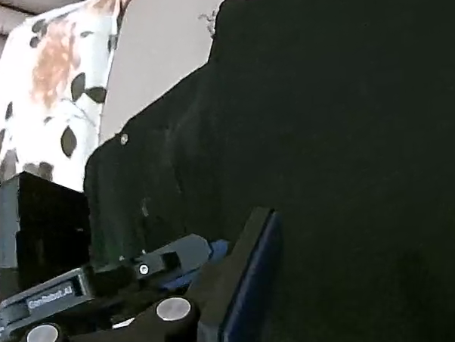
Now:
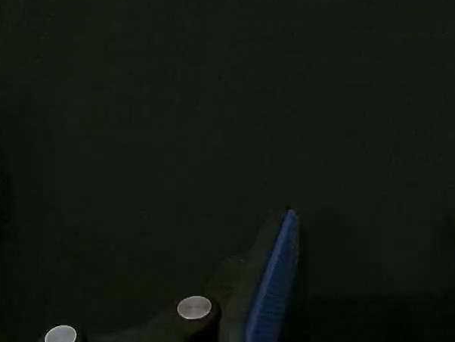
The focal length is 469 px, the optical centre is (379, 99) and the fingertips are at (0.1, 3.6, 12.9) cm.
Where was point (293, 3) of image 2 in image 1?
out of view
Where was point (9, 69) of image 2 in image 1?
[245, 137]
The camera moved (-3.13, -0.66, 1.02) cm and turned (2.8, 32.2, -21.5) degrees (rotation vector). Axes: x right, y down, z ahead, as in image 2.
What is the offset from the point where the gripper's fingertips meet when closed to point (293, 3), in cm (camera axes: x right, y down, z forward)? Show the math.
Same point in image 1: out of view, so can't triangulate
Depth ≈ 15.7 cm
Right of the camera = (x − centre x) × depth ÷ focal length = (293 − 379) × 15.7 ÷ 469 = -2.9 cm
Down from the camera = (y − centre y) × depth ÷ focal length = (3 − 99) × 15.7 ÷ 469 = -3.2 cm
Offset = (right, down, depth) − fingertips = (-2.9, -3.2, 15.7) − (0.1, 3.6, 12.9) = (-3.0, -6.8, 2.8) cm
Between the fingers? no
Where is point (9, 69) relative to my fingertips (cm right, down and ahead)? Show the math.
Same point in image 1: (245, 137)
Lens distortion: too large to triangulate
Depth ≈ 15.8 cm
Right of the camera ≈ -16.3 cm
Down from the camera ≈ -1.4 cm
Offset = (right, down, depth) − fingertips = (-16.3, -1.4, 15.8) − (0.1, 3.6, 12.9) = (-16.4, -5.0, 2.9) cm
Between the fingers? no
